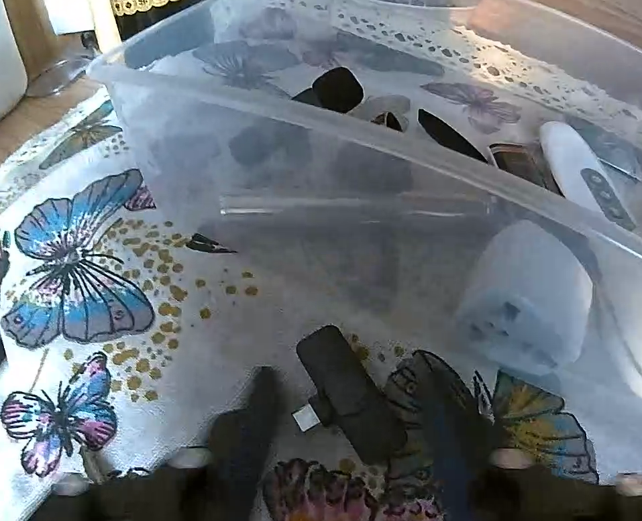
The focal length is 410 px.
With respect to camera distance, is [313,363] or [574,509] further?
[313,363]

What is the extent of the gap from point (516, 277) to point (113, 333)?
129mm

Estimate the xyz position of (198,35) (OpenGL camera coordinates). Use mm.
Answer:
(-49, 88, -140)

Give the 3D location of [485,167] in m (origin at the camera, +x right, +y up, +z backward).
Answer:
(0.030, 0.018, -0.072)

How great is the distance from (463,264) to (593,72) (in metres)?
0.166

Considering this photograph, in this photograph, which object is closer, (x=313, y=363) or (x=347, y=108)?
(x=313, y=363)

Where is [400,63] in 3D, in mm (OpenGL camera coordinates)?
(49, 126, -240)

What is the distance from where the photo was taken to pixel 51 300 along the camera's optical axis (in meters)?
0.141

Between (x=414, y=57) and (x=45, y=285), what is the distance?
9.61 inches

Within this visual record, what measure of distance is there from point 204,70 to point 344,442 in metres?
0.149

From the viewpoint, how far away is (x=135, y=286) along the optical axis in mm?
144

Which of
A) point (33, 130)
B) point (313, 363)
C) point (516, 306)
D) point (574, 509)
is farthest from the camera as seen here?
point (33, 130)

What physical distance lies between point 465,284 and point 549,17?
0.154m

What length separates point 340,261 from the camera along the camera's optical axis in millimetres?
125

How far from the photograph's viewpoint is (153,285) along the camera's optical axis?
14.3 centimetres

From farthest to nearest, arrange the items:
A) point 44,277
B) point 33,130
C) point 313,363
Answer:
1. point 33,130
2. point 44,277
3. point 313,363

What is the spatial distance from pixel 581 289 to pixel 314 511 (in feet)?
0.291

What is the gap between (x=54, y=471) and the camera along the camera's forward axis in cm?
10.1

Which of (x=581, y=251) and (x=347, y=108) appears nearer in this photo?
(x=581, y=251)

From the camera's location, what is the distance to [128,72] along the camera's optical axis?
0.333 ft

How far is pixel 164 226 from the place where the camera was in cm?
16.1

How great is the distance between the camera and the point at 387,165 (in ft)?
0.266

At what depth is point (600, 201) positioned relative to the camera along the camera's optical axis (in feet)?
0.455
